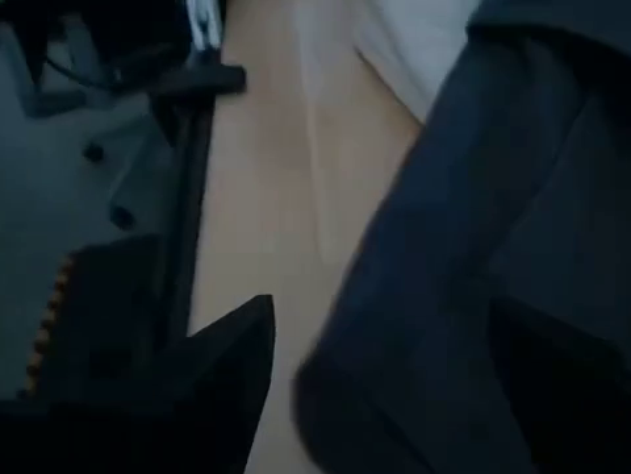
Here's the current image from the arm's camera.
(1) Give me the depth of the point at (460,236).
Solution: 17.7 centimeters
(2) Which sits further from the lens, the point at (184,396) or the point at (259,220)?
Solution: the point at (259,220)
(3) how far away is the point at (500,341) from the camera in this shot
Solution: 9.7 centimeters
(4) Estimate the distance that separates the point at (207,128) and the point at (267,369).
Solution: 20.2 centimeters
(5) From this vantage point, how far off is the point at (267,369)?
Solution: 9.8 centimeters
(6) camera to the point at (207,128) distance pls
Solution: 26.6 centimeters
